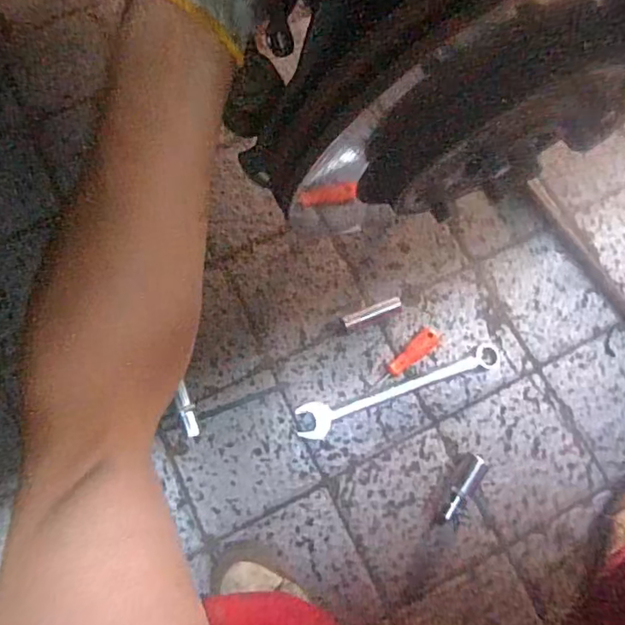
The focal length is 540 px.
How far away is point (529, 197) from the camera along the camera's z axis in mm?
793

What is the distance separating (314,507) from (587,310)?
441 mm

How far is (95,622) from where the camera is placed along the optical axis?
0.681 feet

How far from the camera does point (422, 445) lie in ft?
2.295

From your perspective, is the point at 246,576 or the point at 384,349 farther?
the point at 384,349

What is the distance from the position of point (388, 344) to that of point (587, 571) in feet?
1.109

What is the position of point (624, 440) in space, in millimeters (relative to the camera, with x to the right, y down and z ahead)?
(386, 157, 728)

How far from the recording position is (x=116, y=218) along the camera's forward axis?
28.3cm

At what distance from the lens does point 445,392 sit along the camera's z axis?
71.6cm

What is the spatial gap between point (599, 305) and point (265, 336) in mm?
448

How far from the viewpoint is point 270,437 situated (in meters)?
0.684

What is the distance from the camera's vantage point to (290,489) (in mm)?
676

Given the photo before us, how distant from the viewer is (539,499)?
2.301ft

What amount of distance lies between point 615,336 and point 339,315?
14.24 inches

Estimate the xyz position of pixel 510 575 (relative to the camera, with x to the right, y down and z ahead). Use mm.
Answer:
(226, 302, 680)

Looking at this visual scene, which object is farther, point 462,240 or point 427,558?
point 462,240

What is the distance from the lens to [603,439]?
0.727 m

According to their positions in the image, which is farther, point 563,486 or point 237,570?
point 563,486

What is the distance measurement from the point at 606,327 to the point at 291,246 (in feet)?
1.402

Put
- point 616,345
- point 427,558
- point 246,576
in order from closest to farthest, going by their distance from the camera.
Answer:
point 246,576, point 427,558, point 616,345

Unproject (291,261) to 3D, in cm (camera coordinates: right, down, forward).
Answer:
(-2.8, -7.0, 73.3)

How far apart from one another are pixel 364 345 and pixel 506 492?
240 mm

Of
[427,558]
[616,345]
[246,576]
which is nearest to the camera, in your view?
[246,576]
